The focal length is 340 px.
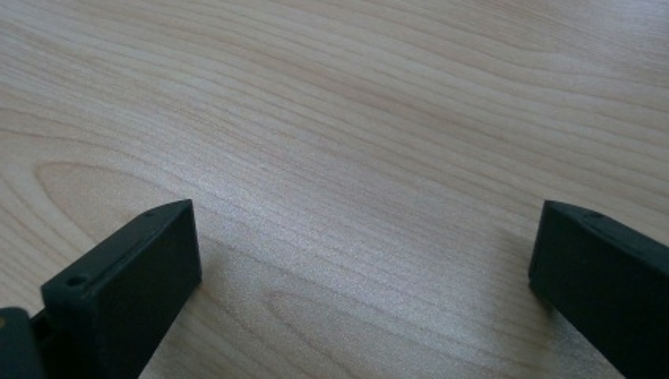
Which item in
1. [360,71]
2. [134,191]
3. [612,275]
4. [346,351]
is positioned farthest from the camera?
[360,71]

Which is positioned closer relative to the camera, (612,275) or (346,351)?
(612,275)

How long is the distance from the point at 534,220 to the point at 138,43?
15.9 centimetres

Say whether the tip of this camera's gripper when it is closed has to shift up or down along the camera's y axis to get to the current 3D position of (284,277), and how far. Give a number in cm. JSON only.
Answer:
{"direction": "down", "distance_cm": 1.8}

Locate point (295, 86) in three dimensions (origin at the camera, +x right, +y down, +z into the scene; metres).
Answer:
(-0.014, -0.038, 0.127)

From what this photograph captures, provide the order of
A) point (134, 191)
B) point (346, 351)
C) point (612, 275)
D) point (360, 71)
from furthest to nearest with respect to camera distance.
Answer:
point (360, 71) > point (134, 191) > point (346, 351) > point (612, 275)

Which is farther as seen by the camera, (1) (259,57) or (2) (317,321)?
(1) (259,57)

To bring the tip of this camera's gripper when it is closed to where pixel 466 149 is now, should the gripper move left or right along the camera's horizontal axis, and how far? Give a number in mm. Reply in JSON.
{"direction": "right", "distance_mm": 35}

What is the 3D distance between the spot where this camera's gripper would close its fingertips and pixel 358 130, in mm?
27

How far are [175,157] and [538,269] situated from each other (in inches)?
4.37

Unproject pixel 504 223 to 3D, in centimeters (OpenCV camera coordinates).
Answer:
(5.1, 1.0, 10.3)

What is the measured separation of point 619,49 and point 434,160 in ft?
0.312

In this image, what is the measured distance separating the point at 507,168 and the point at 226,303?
0.095 metres

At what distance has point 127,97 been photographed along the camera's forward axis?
125 millimetres

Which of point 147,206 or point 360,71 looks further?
point 360,71

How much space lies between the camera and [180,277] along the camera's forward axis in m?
0.074

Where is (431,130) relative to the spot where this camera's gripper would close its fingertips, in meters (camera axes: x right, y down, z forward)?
(0.025, -0.027, 0.005)

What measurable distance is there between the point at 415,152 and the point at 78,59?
0.443ft

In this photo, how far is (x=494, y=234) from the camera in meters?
0.101

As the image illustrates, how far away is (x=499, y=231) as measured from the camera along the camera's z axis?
0.101 metres

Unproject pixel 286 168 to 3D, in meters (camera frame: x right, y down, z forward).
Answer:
(-0.015, -0.007, 0.111)

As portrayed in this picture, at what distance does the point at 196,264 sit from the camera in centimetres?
8.7

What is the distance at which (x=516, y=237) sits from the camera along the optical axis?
0.330 feet

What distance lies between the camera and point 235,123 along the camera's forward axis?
119 mm

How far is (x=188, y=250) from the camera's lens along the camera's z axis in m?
0.077

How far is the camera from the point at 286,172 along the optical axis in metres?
0.110

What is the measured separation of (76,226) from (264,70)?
81mm
